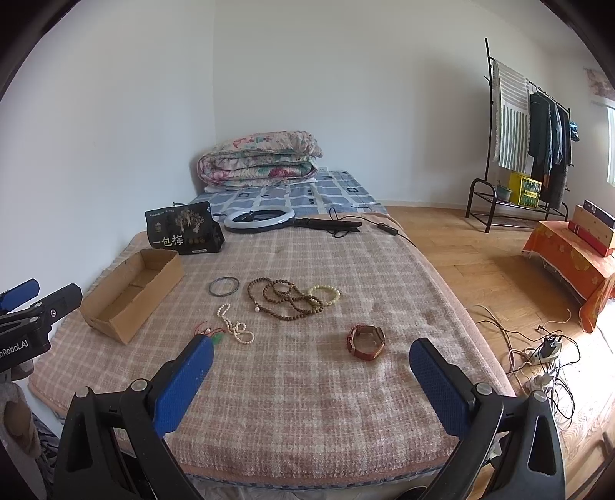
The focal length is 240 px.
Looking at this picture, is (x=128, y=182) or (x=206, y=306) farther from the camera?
(x=128, y=182)

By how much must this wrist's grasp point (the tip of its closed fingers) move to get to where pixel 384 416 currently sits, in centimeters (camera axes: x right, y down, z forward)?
(9.4, 15.2, 11.6)

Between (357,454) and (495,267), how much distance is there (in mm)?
1369

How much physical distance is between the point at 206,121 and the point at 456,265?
1.86 meters

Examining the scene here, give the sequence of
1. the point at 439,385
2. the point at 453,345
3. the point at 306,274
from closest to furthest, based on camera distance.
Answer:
the point at 439,385, the point at 453,345, the point at 306,274

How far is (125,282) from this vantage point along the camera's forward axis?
484mm

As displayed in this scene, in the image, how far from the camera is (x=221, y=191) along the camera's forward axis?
132.0 cm

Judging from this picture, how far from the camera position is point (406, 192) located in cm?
185.3

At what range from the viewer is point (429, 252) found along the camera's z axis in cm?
124.3

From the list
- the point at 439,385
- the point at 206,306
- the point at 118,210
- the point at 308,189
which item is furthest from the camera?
the point at 308,189

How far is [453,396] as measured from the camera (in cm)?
6.3

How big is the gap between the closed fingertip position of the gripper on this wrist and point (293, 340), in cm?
25.1

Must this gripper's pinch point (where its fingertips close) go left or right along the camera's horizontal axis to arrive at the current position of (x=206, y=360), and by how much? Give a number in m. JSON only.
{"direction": "left", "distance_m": 0.049}

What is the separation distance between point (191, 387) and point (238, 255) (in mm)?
553

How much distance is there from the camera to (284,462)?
0.20 metres

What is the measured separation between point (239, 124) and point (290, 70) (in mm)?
575

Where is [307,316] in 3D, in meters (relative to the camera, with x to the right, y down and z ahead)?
(-0.003, 0.086, 0.411)

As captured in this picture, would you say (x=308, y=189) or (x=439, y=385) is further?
(x=308, y=189)

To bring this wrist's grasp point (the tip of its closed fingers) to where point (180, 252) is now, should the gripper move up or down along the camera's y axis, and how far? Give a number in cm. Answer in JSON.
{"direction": "up", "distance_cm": 8.0}

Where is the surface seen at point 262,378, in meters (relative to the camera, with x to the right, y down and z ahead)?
(-0.066, 0.158, 0.306)

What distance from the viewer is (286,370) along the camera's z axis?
317 mm

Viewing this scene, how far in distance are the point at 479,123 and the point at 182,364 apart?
251.7cm

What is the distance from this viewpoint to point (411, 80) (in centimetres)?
132.1

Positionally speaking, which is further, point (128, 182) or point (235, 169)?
point (235, 169)

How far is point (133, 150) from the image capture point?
0.67 metres

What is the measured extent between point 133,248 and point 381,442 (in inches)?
35.72

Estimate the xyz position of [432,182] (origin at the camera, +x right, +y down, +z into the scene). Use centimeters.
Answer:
(108.8, -75.1, 179.1)
